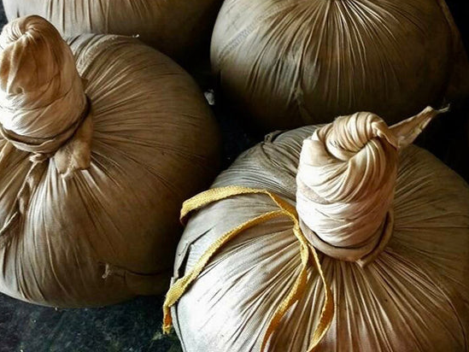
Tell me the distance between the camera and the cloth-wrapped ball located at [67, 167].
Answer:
It's about 102.0 centimeters away.
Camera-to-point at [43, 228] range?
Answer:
The point at [43, 228] sits about 102.3 centimeters away.
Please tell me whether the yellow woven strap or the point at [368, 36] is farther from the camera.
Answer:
The point at [368, 36] is further away.
